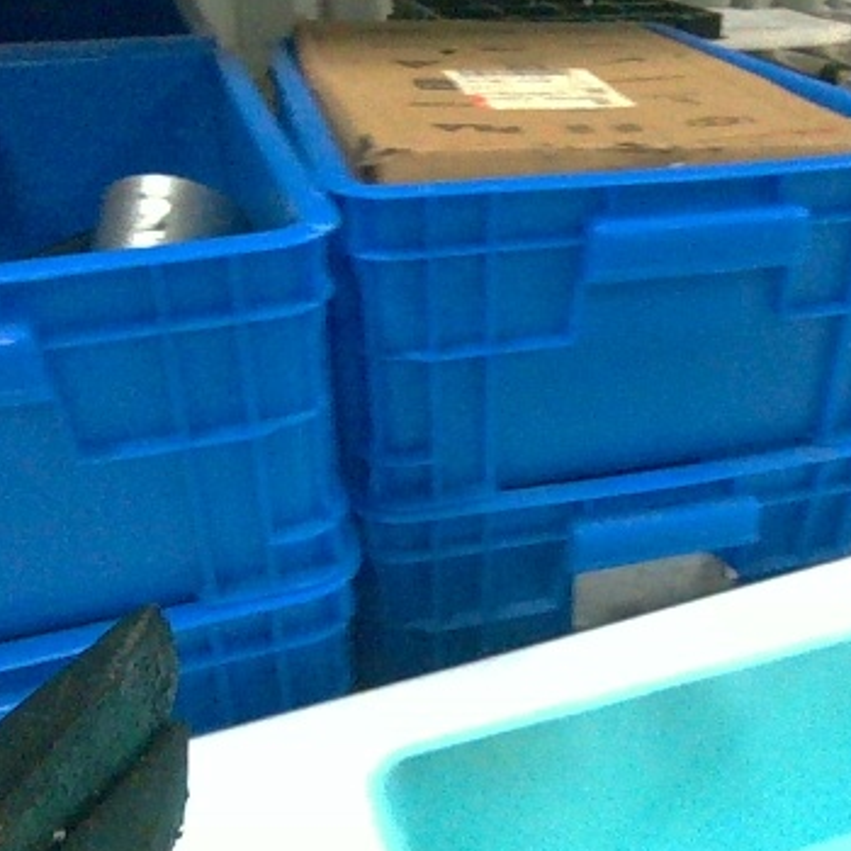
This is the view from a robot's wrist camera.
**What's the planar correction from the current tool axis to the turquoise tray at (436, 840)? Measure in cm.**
3 to the left; 19 down

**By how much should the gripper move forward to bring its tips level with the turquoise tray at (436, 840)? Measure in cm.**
12

